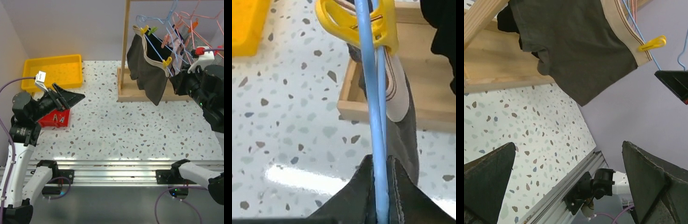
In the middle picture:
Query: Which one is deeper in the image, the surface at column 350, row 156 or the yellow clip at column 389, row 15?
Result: The surface at column 350, row 156
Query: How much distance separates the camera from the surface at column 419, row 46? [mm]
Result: 649 mm
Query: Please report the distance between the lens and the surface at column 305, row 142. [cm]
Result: 63.7 cm
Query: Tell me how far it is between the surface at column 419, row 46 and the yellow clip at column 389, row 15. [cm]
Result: 50.7 cm
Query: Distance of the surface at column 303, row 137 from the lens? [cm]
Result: 64.3 cm
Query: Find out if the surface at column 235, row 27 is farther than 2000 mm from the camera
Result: Nope
